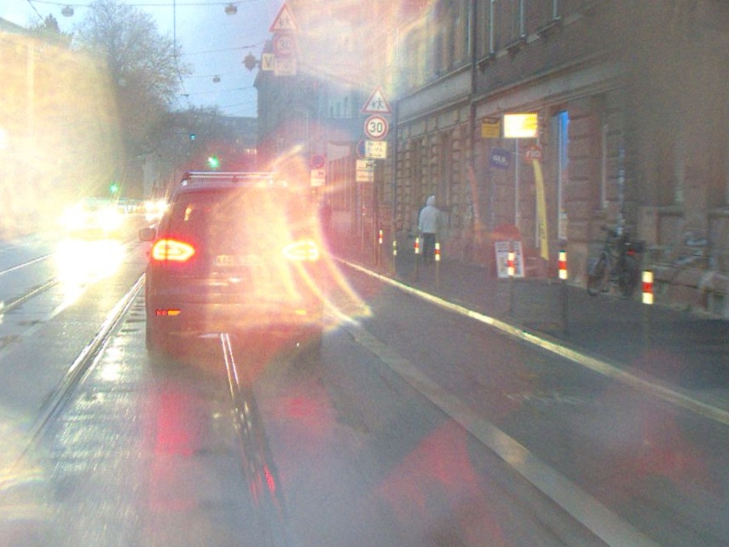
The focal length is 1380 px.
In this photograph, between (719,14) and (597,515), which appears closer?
(597,515)

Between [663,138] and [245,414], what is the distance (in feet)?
35.3

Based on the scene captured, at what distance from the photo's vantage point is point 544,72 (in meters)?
28.0

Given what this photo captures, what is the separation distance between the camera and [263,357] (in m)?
13.2

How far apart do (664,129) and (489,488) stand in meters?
14.7

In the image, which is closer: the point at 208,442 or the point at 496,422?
the point at 496,422

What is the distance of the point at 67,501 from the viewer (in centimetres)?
697

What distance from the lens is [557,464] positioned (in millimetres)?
8597

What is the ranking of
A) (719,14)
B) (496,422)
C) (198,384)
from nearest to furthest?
1. (496,422)
2. (198,384)
3. (719,14)

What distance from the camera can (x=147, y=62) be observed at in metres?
34.6

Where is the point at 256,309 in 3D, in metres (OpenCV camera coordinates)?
(-1.03, 0.32, 13.04)

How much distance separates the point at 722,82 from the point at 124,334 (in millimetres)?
10248

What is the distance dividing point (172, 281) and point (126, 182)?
1.01 meters

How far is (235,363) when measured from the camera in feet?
43.2

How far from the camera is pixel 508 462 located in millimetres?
8585

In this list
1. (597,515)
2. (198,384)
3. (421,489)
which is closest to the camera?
(597,515)

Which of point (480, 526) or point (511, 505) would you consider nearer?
point (480, 526)

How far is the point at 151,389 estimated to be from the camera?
12.9 metres

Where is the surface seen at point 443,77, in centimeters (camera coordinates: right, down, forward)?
(202, -476, 3510)

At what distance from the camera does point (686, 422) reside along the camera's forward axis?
11041mm

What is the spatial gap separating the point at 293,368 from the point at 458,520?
6367 millimetres

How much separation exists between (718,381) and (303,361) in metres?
3.98

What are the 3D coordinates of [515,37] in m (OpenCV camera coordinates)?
(3.39, -5.07, 31.16)
